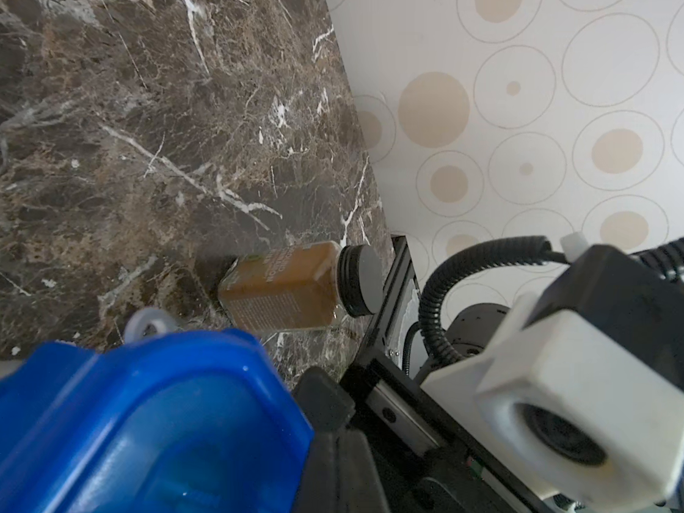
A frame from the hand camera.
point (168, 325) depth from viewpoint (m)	0.247
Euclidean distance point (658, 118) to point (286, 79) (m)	0.479
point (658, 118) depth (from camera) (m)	0.522
